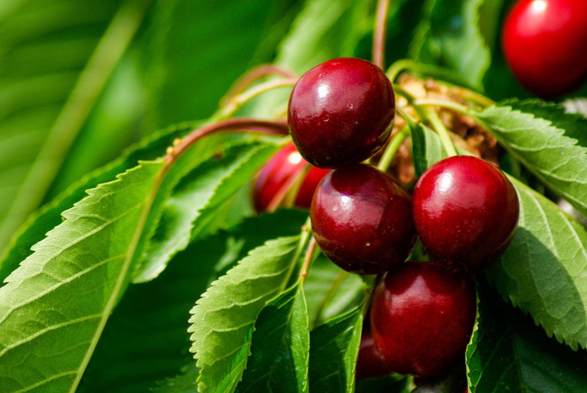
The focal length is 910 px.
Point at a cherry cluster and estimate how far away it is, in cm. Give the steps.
Position in the image: (391, 218)
Endpoints: (314, 67), (462, 356)
Size in pixels = sqrt((462 - 314)^2 + (356 - 67)^2) = 325 px
Actual size: about 7.0 cm
Depth = focal length * actual size / size in pixels = 910 * 7.0 / 325 = 19.6 cm
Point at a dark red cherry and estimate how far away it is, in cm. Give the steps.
Position in the image: (465, 213)
Endpoints: (456, 156), (473, 273)
Size in pixels = sqrt((473 - 456)^2 + (273 - 156)^2) = 118 px
Actual size: about 2.5 cm
Depth = focal length * actual size / size in pixels = 910 * 2.5 / 118 = 19.3 cm
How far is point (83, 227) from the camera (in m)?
0.216
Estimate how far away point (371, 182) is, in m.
0.197
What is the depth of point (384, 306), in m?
0.203
